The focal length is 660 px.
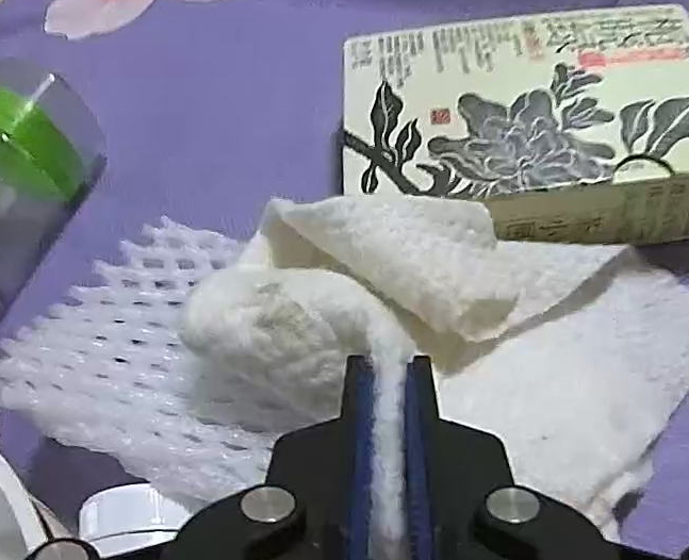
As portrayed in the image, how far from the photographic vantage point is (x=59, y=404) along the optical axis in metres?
0.144

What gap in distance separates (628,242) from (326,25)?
0.151m

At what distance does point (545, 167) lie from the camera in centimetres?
16.8

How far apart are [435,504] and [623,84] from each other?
14.5cm

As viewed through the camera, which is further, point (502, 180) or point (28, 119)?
point (28, 119)

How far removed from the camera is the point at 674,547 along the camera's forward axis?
0.143 meters

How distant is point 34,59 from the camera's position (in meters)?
0.291

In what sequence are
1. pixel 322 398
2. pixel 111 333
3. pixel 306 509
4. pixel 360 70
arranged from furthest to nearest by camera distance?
pixel 360 70
pixel 111 333
pixel 322 398
pixel 306 509

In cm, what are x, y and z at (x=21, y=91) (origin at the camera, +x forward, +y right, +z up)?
(20.4, -11.5, 6.4)

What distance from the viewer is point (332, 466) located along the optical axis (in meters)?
0.092

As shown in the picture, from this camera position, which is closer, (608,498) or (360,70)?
(608,498)

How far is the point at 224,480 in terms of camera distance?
0.133 meters

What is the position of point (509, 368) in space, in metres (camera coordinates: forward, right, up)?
(0.141, 0.036, -0.020)

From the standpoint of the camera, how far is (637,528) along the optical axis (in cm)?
14.7

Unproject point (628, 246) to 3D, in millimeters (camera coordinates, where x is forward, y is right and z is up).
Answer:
(173, 80, 8)

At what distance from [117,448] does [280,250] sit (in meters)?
0.060

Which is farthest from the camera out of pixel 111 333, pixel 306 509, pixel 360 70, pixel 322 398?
pixel 360 70

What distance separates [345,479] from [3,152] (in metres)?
0.173

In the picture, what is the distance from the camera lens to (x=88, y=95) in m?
0.266

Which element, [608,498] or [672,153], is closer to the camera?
[608,498]

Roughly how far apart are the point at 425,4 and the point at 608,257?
138 millimetres

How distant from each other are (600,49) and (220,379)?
0.147m

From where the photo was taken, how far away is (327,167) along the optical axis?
0.221 meters
